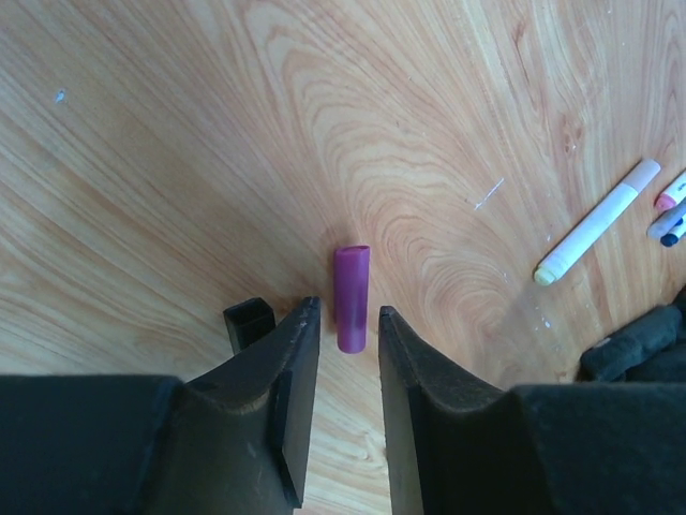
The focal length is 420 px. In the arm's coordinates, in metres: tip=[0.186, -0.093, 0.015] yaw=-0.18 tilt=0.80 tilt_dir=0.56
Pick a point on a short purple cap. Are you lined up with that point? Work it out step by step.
Short purple cap: pixel (351, 260)
Spot straight below the gripper: (342, 310)
Error right in the picture ≈ 0.002 m
Error up in the picture ≈ 0.020 m
Picture right, in the arm's axes = (cos(yaw), sin(yaw)) = (cos(-0.18), sin(-0.18)) = (0.984, -0.179)
Picture up, in the arm's axes = (-sin(yaw), cos(yaw)) = (0.179, 0.984)
Move = error right · picture right + error up · picture up = 0.002 · (0.984, -0.179) + 0.020 · (0.179, 0.984) = (0.006, 0.019) m
New position = tip + move = (0.186, -0.093) + (0.006, 0.019) = (0.192, -0.074) m
Length of the move = √(0.006² + 0.019²) = 0.01992 m
Lined up (within 0.02 m)? 0.01992 < 0.02, so yes
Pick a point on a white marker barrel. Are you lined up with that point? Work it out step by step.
White marker barrel: pixel (565, 254)
Spot straight below the gripper: (342, 310)
Error right in the picture ≈ 0.156 m
Error up in the picture ≈ -0.010 m, ignoring height (the point only appears above the landing spot because of the viewpoint)
Picture right, in the arm's axes = (cos(yaw), sin(yaw)) = (cos(-0.18), sin(-0.18)) = (0.984, -0.179)
Picture up, in the arm's axes = (-sin(yaw), cos(yaw)) = (0.179, 0.984)
Move = error right · picture right + error up · picture up = 0.156 · (0.984, -0.179) + (-0.010) · (0.179, 0.984) = (0.152, -0.038) m
New position = tip + move = (0.186, -0.093) + (0.152, -0.038) = (0.338, -0.131) m
Length of the move = √(0.152² + (-0.038)²) = 0.157 m
Lined up (within 0.02 m)? 0.157 ≥ 0.02, so no
